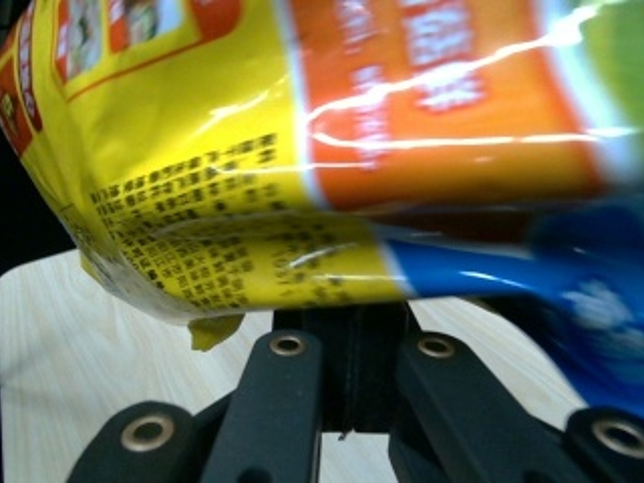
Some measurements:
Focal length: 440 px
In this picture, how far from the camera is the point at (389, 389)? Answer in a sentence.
From the viewpoint of this photo, the point at (389, 389) is 0.080 m away.
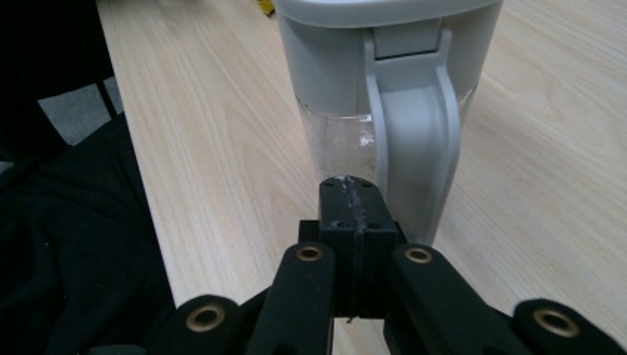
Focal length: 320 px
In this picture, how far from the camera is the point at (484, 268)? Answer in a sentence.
From the viewpoint of this photo, the point at (484, 268) is 0.147 m away.
